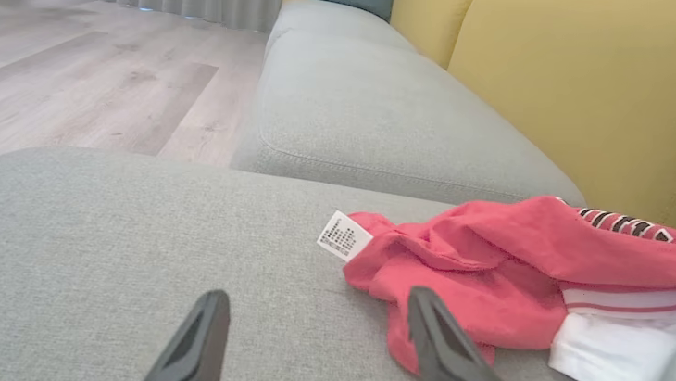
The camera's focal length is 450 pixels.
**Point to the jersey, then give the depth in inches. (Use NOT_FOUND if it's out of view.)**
(556,281), 12.0 in

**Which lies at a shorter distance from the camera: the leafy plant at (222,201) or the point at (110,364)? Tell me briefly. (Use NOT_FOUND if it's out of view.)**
NOT_FOUND

